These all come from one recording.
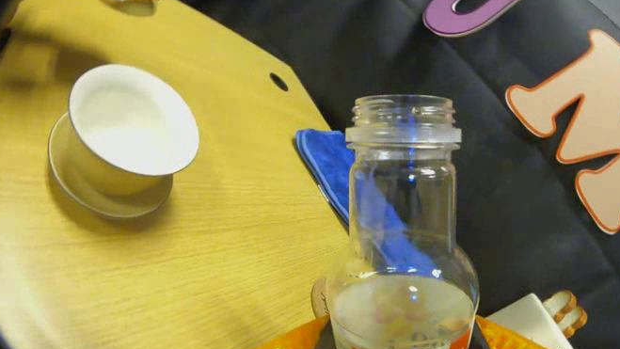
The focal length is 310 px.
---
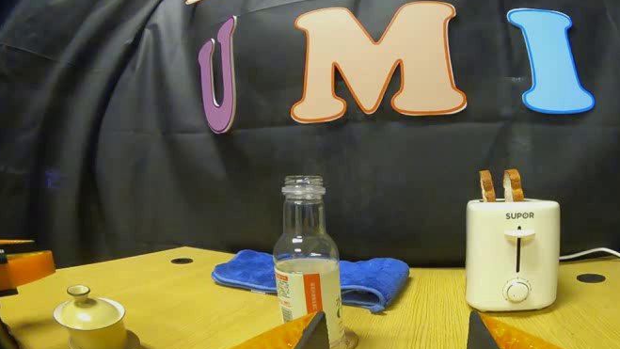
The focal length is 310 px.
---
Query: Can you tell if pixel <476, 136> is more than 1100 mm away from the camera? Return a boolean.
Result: false
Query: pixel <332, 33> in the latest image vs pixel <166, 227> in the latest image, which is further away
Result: pixel <166, 227> in the latest image
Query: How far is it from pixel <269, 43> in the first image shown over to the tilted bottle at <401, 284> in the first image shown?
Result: 894 mm
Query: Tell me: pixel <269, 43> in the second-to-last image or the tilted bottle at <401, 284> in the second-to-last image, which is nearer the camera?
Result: the tilted bottle at <401, 284> in the second-to-last image
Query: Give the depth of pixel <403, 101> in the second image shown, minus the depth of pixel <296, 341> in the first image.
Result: 454 mm
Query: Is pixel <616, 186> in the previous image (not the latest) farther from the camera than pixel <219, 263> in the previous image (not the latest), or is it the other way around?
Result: pixel <616, 186> in the previous image (not the latest)
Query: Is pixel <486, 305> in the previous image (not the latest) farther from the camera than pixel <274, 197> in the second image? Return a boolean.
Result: false
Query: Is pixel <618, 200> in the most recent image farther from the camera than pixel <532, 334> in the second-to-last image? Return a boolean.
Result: true
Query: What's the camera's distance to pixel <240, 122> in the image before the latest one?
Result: 440 mm
